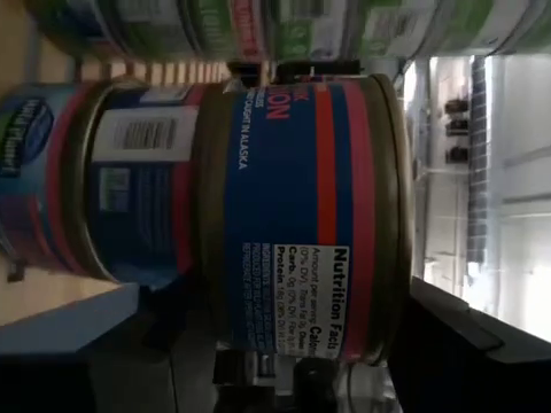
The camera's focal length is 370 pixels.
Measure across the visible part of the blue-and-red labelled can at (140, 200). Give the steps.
Real span ≈ 6.4 cm
Edges: (136, 281), (147, 89)
Span in pixels = sqrt((147 - 136)^2 + (281 - 89)^2) = 192 px
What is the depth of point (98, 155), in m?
0.114
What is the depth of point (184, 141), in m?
0.110
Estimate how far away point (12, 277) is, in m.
0.145
